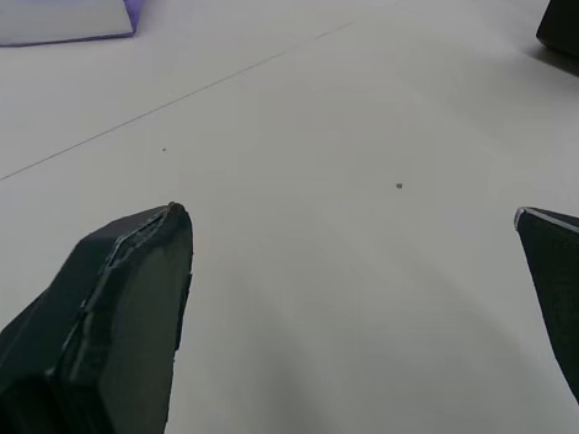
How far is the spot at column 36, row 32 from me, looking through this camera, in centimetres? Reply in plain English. Along the camera's viewing axis, the spot at column 36, row 32 is 28.9 centimetres out.
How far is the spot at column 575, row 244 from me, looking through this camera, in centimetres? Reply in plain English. Along the camera's viewing axis, the spot at column 575, row 244 is 7.7 centimetres out.
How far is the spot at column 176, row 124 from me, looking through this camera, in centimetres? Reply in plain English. Along the camera's viewing axis, the spot at column 176, row 124 is 24.8 centimetres out.
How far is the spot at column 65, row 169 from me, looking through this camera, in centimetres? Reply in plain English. Along the camera's viewing axis, the spot at column 65, row 169 is 23.3 centimetres out.
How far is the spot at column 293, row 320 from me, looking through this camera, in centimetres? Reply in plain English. Along the camera's viewing axis, the spot at column 293, row 320 is 16.2 centimetres out.
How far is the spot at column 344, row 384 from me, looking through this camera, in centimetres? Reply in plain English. Along the camera's viewing axis, the spot at column 344, row 384 is 14.9 centimetres out.
